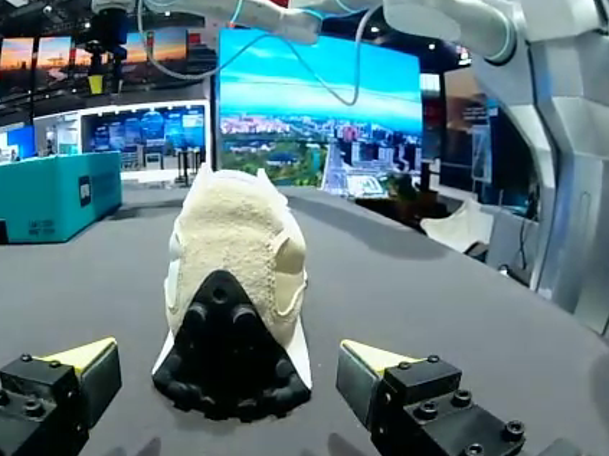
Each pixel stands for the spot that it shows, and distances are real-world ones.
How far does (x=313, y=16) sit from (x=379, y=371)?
0.825 m

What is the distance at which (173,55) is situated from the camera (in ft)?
14.224

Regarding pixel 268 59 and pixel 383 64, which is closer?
pixel 268 59

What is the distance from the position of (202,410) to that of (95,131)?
19.097ft

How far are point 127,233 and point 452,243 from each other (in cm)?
183.8

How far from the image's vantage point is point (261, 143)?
7.636 ft

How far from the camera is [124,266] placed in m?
0.312

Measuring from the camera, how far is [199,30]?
4314mm

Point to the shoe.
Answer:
(232, 209)

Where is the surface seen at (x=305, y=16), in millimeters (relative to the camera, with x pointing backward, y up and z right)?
(-655, 546, 32)

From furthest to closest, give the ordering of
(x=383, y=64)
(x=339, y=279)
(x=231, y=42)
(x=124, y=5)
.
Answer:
(x=383, y=64), (x=231, y=42), (x=124, y=5), (x=339, y=279)

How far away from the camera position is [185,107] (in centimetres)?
484.7

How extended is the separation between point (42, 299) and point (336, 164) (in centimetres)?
248.1

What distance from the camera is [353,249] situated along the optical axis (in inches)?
16.71

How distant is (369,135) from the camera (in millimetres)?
2570

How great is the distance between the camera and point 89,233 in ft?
1.394

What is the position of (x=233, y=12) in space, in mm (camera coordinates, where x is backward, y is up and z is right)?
(-604, 538, -145)
